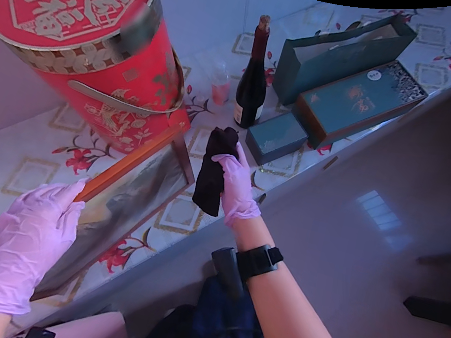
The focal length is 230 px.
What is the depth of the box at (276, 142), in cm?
66.8
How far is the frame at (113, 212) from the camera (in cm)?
44.0
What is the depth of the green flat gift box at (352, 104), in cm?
70.4
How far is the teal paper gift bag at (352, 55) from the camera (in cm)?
70.3
